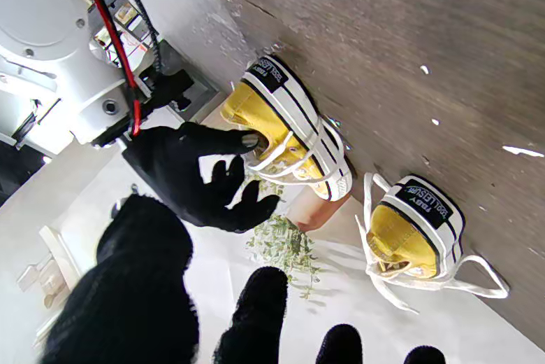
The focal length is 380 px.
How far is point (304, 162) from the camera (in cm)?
39.5
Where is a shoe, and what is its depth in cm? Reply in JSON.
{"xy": [268, 107], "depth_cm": 33.9}
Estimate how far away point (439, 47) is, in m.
0.15
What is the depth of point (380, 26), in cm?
16.9
